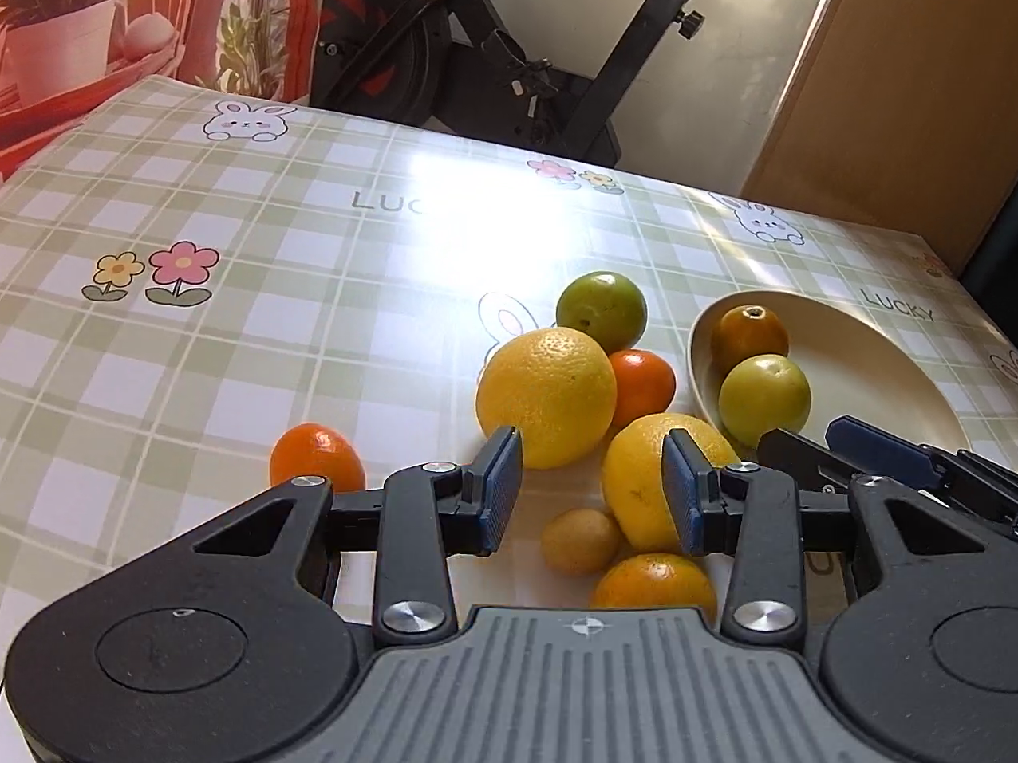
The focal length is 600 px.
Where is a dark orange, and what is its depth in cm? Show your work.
Position in the image: (751, 336)
Edge pixels: (710, 348), (782, 323)
Apparent size = sqrt((782 - 710)**2 + (348 - 323)**2) = 76 px
Real size ~ 4.0 cm
Distance from the camera = focal length * real size / apparent size = 600 * 4.0 / 76 = 31.6 cm
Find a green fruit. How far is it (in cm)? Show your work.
Position in the image: (601, 311)
Edge pixels: (566, 287), (644, 331)
Apparent size = sqrt((644 - 566)**2 + (331 - 287)**2) = 90 px
Real size ~ 4.3 cm
Distance from the camera = focal length * real size / apparent size = 600 * 4.3 / 90 = 28.7 cm
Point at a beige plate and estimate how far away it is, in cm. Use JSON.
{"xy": [879, 375], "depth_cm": 35.1}
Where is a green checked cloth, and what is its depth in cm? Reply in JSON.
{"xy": [281, 273], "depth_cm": 28.0}
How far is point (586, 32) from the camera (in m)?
1.252
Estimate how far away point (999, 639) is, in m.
0.047
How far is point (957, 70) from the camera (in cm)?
55.0
